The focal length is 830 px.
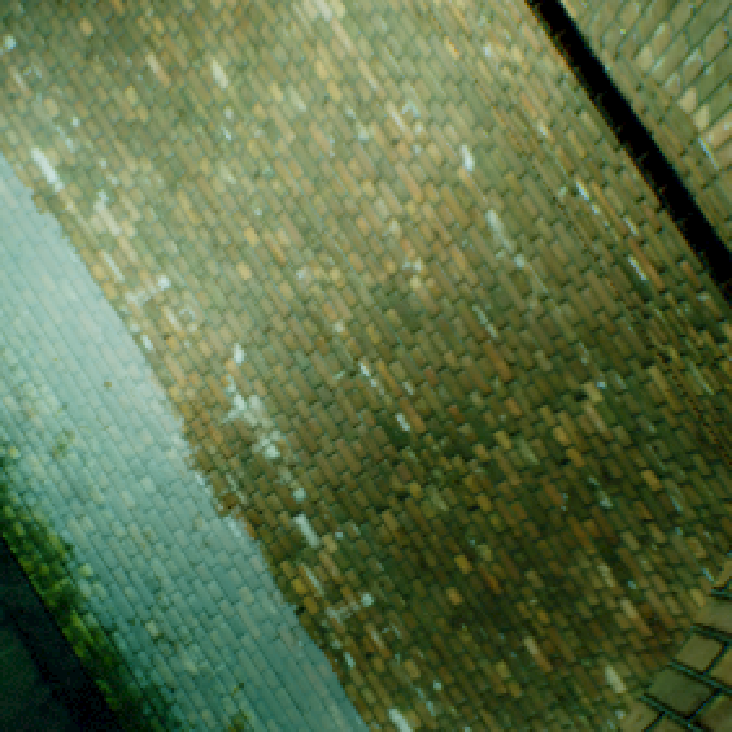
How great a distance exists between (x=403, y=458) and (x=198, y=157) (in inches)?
105

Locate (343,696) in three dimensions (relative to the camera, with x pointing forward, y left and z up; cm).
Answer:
(592, 18, -247)

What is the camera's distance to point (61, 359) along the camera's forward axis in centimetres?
614

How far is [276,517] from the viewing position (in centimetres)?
606

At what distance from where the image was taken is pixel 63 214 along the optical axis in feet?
20.6

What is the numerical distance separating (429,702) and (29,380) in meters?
3.85

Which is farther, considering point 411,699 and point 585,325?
point 411,699

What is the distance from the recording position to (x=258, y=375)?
6.16 meters

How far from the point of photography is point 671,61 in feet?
10.6

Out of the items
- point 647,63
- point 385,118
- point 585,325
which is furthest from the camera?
point 385,118

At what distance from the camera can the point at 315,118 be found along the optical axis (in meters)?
5.83

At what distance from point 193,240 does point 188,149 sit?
649 millimetres

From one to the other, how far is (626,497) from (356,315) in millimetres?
2150

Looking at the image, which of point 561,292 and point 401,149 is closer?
point 561,292

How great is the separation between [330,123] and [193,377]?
201 cm

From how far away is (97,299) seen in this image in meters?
6.22

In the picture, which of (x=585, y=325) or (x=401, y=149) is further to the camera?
(x=401, y=149)

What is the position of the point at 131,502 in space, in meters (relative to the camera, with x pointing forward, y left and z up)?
(6.02, 1.79, -1.04)

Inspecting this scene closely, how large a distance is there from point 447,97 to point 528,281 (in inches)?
45.3

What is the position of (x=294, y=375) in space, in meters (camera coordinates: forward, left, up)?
(6.14, 0.55, -0.09)

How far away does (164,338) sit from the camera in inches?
244

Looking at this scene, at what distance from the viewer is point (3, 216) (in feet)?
20.6

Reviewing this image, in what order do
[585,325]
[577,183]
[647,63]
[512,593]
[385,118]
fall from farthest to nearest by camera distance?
[512,593]
[385,118]
[585,325]
[577,183]
[647,63]
